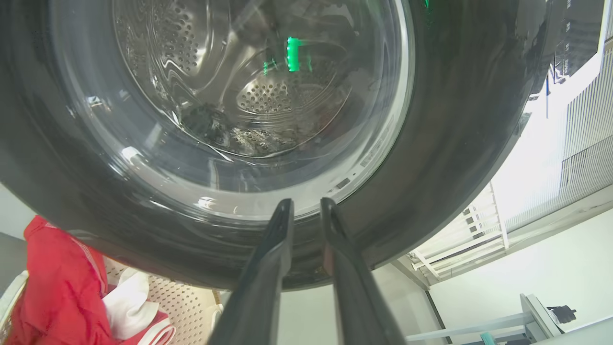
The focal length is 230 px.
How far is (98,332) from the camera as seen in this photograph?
342 mm

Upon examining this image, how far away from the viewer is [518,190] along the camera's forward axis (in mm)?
1983

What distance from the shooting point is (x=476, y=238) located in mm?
2237

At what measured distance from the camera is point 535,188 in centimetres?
199.1

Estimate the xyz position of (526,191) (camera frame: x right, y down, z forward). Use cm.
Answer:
(198.0, 7.5, 200.3)

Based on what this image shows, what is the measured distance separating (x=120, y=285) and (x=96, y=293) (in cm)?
3.6

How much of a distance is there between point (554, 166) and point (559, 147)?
20.4 cm

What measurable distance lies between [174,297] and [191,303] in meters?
0.035

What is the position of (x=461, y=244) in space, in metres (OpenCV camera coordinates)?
(1.546, 0.608, 2.265)

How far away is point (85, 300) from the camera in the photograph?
0.348 meters

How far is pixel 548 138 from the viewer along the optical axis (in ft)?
5.462

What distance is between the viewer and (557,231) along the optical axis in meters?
2.087

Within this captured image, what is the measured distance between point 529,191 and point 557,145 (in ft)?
1.558

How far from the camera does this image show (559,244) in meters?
2.010

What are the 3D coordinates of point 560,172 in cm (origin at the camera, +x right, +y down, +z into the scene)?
(220.4, -9.4, 189.6)

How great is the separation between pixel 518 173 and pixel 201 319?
96.72 inches

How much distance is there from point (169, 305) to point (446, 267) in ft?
8.777

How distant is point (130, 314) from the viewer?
0.380 metres
